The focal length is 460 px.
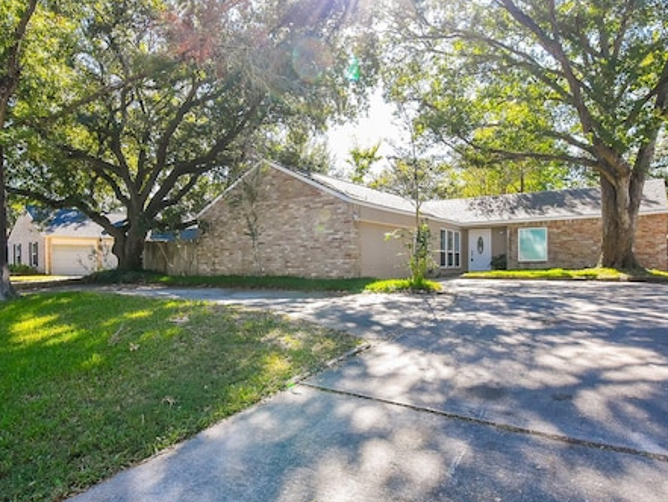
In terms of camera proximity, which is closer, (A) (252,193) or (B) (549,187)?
(A) (252,193)

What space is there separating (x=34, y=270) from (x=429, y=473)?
105 feet

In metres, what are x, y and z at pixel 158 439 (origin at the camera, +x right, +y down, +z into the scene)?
(-1.34, 1.43, 3.34)

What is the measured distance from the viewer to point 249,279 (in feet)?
53.7

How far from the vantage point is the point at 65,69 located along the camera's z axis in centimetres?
1266

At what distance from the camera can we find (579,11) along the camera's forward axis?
14.0 m

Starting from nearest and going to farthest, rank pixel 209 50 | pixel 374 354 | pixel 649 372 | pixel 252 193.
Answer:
pixel 649 372 < pixel 374 354 < pixel 209 50 < pixel 252 193

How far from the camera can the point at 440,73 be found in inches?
687

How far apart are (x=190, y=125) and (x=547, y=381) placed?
16.8 meters

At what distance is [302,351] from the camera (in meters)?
5.80

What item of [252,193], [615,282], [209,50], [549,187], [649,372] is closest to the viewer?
[649,372]

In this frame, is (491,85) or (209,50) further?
(491,85)

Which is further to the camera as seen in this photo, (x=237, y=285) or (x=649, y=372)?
(x=237, y=285)

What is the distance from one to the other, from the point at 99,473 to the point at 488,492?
7.96 feet

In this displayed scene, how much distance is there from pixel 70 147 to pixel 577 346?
56.1 ft

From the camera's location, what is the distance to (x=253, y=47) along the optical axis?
11.4m

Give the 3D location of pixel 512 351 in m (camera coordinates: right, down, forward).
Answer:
(2.24, 1.27, 5.81)

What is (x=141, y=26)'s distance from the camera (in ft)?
43.4

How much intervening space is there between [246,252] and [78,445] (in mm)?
15174

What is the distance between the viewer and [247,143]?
17.8 m

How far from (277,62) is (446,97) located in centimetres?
771

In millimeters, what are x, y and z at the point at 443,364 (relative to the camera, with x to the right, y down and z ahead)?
(1245, 1316, 5260)

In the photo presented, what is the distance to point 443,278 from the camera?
1864 cm
